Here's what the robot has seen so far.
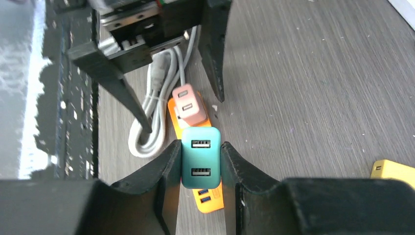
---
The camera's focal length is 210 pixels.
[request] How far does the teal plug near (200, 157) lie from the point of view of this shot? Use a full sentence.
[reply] From where the picture was taken, the teal plug near (200, 157) is about 13.5cm away.
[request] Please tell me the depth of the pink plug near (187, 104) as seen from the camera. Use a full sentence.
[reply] The pink plug near (187, 104) lies at roughly 24.3cm from the camera.
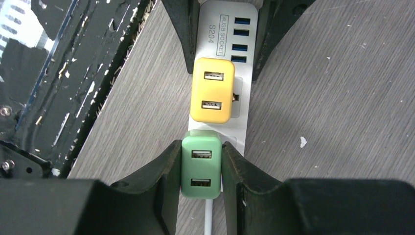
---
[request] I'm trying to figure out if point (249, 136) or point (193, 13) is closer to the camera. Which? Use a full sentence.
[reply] Between point (249, 136) and point (193, 13), the one closer to the camera is point (193, 13).
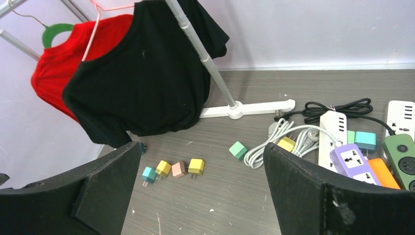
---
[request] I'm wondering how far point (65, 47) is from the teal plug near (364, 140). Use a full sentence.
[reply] Between the teal plug near (364, 140) and point (65, 47), the distance is 78.3cm.
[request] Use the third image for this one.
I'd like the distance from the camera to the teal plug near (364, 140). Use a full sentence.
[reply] Along the camera's viewing axis, the teal plug near (364, 140) is 50.3cm out.
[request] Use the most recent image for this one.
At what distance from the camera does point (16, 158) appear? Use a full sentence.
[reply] The estimated depth of point (16, 158) from the camera is 73.0cm.
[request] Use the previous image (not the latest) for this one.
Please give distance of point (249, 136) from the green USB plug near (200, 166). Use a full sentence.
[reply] The Euclidean distance from point (249, 136) to the green USB plug near (200, 166) measures 8.9cm.
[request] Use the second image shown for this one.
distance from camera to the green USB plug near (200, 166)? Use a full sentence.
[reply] The distance between the camera and the green USB plug near (200, 166) comes out to 13.0cm.
